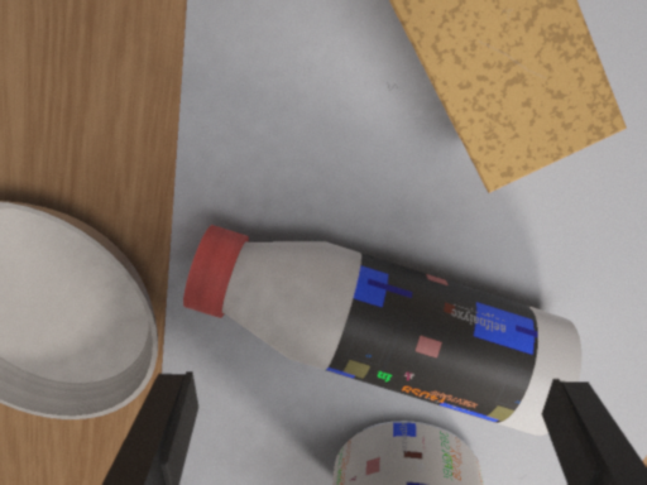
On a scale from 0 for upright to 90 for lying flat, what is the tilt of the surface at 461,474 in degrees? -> 0 deg
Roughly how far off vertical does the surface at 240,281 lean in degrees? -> 54 deg
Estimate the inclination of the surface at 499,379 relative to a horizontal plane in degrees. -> 18 deg
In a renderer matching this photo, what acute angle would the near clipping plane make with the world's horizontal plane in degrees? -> 29 deg
